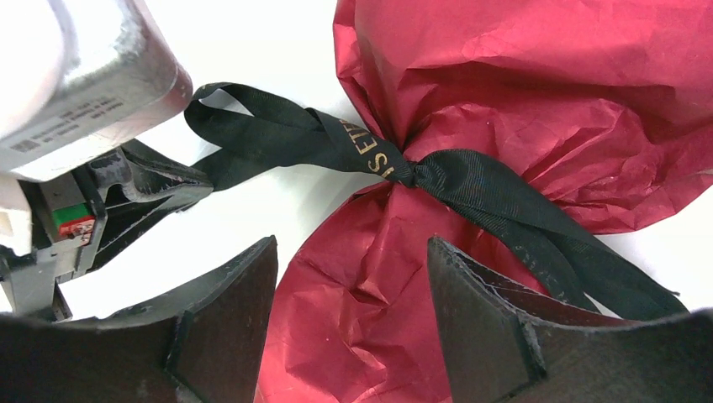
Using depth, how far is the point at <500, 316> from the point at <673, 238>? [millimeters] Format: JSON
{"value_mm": 173}
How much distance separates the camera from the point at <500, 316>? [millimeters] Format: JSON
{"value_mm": 74}
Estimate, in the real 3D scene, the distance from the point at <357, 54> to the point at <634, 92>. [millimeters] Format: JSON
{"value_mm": 118}
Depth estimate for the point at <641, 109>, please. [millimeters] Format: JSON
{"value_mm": 134}
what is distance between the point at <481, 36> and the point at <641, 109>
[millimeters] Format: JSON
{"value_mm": 66}
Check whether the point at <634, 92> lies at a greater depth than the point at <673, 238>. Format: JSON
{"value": false}
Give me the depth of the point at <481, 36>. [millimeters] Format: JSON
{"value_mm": 132}
